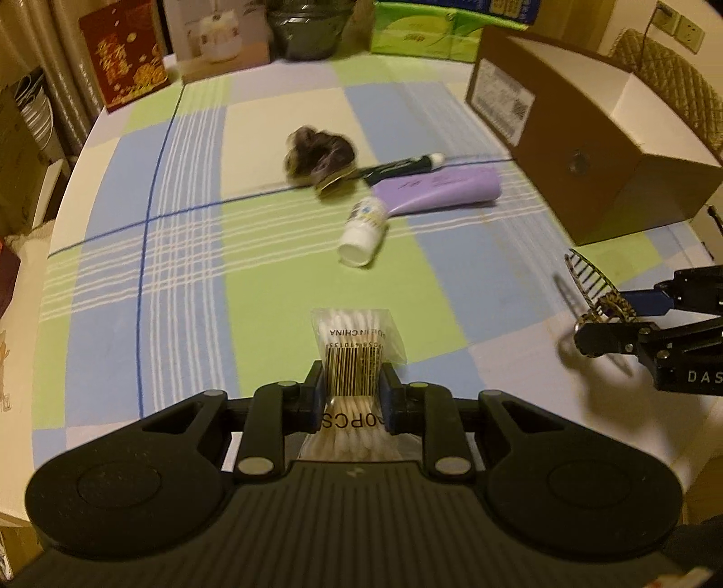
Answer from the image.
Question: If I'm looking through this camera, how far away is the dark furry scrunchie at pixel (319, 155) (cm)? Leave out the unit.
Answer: 26.5

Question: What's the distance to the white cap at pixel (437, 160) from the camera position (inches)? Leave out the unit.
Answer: 11.7

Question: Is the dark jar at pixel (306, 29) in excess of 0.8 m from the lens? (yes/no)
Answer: no

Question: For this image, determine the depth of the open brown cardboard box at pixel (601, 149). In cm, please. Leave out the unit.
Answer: 20.2

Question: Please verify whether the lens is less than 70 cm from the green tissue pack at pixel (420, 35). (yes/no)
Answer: yes

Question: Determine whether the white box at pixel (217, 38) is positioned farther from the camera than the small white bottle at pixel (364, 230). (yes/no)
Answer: yes

